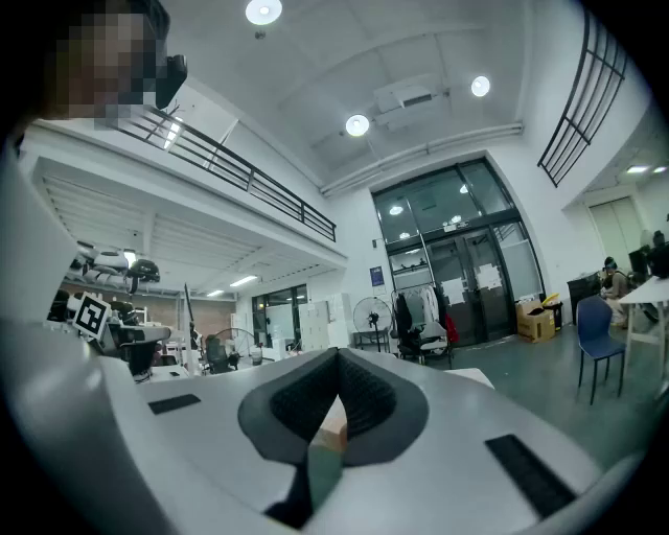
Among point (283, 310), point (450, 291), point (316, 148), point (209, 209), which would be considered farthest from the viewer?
point (283, 310)

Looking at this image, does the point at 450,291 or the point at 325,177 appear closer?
the point at 450,291

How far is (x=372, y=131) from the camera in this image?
3675 mm

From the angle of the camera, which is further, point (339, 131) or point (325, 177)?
point (325, 177)

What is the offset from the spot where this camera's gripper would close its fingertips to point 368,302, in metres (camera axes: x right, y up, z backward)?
(0.627, -0.568, -3.076)

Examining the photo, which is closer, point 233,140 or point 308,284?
point 233,140

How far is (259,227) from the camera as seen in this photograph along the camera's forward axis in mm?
2109

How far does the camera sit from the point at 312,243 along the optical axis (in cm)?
315.1

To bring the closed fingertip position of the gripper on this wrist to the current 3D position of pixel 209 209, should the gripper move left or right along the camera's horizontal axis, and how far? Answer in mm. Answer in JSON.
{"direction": "left", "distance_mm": 1504}

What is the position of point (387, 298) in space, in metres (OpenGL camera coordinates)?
(1.193, -0.635, -3.734)

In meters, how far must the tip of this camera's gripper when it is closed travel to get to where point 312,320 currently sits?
4.29

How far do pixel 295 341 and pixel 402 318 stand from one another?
12.138ft

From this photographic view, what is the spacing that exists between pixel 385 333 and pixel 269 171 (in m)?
4.50

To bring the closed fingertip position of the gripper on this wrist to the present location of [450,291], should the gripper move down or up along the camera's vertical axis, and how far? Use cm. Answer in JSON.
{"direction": "down", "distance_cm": 40.2}

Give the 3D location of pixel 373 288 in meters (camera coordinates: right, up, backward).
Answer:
(0.897, -0.422, -3.937)

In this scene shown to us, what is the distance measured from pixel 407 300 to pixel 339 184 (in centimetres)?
393.1

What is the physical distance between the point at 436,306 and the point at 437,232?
1.96 m

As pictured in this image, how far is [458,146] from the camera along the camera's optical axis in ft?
10.64

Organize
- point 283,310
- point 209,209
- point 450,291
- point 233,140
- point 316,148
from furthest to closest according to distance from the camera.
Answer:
1. point 283,310
2. point 316,148
3. point 450,291
4. point 233,140
5. point 209,209

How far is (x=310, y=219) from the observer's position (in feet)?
12.48

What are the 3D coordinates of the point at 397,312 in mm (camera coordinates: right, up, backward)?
(1348, -923, -3412)

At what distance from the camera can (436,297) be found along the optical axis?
2.97m

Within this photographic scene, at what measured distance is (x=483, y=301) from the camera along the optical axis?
9.665 feet

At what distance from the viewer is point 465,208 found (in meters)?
3.47

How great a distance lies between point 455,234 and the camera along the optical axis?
3.46 metres

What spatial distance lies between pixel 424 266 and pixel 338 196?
3.45 metres

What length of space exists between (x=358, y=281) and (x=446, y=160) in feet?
14.44
